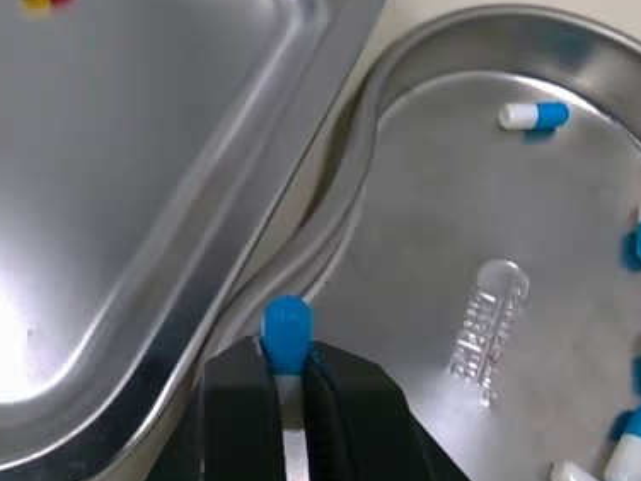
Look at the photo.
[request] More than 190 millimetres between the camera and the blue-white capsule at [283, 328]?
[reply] No.
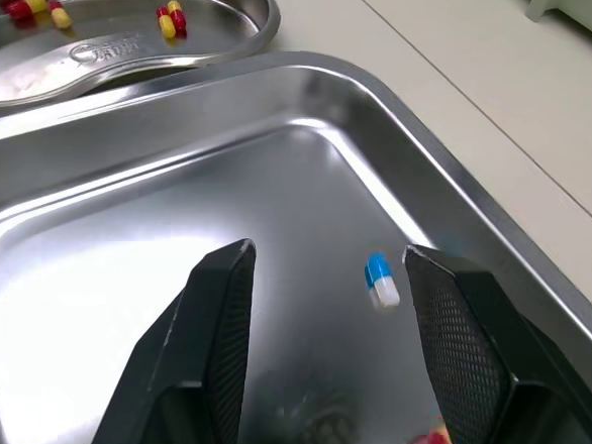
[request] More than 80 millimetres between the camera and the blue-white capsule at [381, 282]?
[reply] Yes.
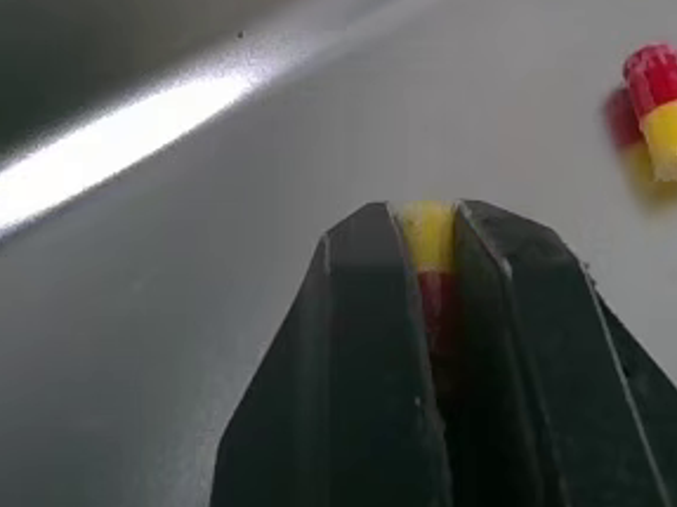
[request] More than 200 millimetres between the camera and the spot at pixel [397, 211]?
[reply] No.
